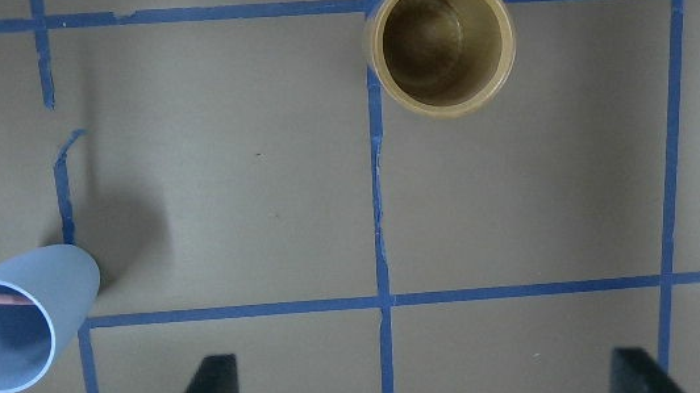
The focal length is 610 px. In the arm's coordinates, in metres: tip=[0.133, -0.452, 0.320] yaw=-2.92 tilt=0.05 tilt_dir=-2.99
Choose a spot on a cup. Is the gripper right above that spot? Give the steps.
Cup: at (17, 334)
Going straight down, the gripper lands at: (370, 170)
Gap right in the image ≈ -0.257 m
Gap up in the image ≈ -0.105 m
Image right, in the arm's axes = (cos(yaw), sin(yaw)) = (cos(-2.92), sin(-2.92)) = (-0.976, -0.220)
Image up, in the arm's axes = (-sin(yaw), cos(yaw)) = (0.220, -0.976)
Move = gap right * image right + gap up * image up = -0.257 * (-0.976, -0.220) + (-0.105) * (0.220, -0.976) = (0.228, 0.159) m
New position = tip + move = (0.133, -0.452) + (0.228, 0.159) = (0.361, -0.293) m
Length of the move = sqrt(0.228^2 + 0.159^2) = 0.278 m
Lined up (within 0.02 m)? 0.278 >= 0.02, so no
